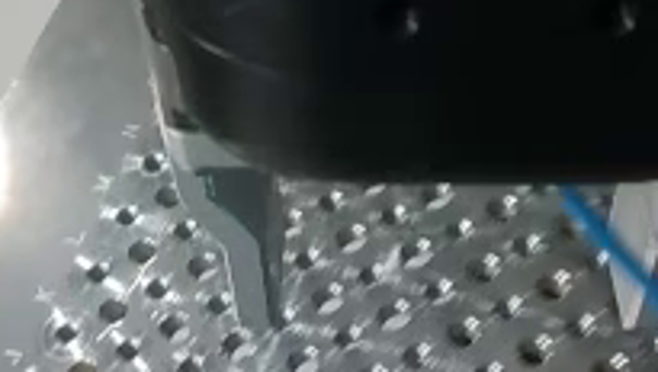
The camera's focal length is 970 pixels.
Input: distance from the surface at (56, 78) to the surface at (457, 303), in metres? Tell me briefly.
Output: Measured point to point, the surface at (56, 78) and the surface at (457, 303) are 0.159 metres apart.
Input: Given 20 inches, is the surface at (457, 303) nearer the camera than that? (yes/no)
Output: yes
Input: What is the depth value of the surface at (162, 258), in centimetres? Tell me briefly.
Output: The estimated depth of the surface at (162, 258) from the camera is 29.2 centimetres.
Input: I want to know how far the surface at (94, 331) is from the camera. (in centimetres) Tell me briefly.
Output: The z-distance from the camera to the surface at (94, 331) is 28.4 centimetres.
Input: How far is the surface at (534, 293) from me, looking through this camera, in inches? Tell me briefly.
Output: The depth of the surface at (534, 293) is 10.5 inches.
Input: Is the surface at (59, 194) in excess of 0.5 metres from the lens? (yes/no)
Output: no
